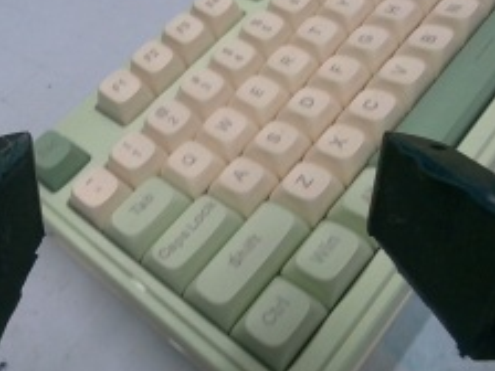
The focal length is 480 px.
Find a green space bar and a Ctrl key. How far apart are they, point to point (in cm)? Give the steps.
Green space bar: at (451, 102), depth ~ 15.7 cm
Ctrl key: at (279, 321), depth ~ 13.0 cm
Offset in the image plane ~ 9.0 cm
Depth offset = 15.7 - 13.0 = 2.7 cm
Straight-line distance = sqrt(offset in the image plane**2 + depth offset**2) = sqrt(9.0**2 + 2.7**2) = 9.4 cm
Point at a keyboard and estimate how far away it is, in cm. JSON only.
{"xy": [367, 32], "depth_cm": 18.2}
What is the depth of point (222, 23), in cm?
20.3
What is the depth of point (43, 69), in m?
0.278
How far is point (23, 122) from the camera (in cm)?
25.5
